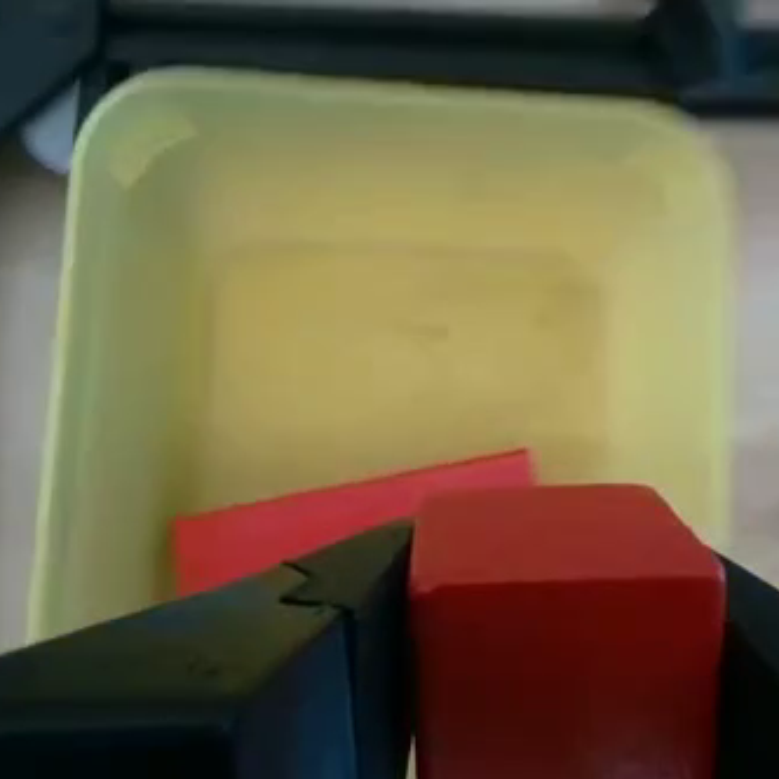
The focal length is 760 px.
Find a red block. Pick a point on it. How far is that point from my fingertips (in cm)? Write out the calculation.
Where the fingertips would meet: at (526, 563), depth ≈ 11.0 cm
Red block: at (566, 658), depth ≈ 7.4 cm
Forward = object depth - fingertip depth = 7.4 - 11.0 = -3.6 cm
Right of the fingertips ≈ 0.1 cm
Down from the fingertips ≈ 0.3 cm
Total distance = √(forward² + right² + down²) = √((-3.6)² + 0.1² + 0.3²) = 3.6 cm
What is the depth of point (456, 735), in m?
0.076
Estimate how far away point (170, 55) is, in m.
0.200
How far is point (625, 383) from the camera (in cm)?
21.3
